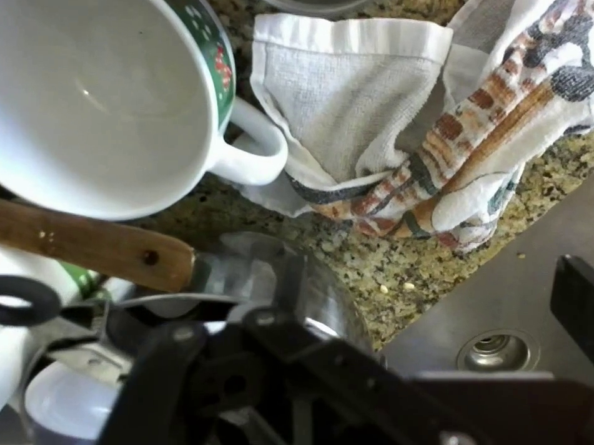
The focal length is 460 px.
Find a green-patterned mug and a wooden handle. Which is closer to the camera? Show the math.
Green-patterned mug: at (100, 107), depth ≈ 26.3 cm
Wooden handle: at (64, 236), depth ≈ 21.4 cm
Compare the depths: 21.4 < 26.3
Closer to the camera: wooden handle
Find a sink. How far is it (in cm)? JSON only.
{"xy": [519, 289], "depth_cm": 57.8}
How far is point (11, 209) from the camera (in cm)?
21.7
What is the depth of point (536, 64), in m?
0.224
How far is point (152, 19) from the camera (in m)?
0.249
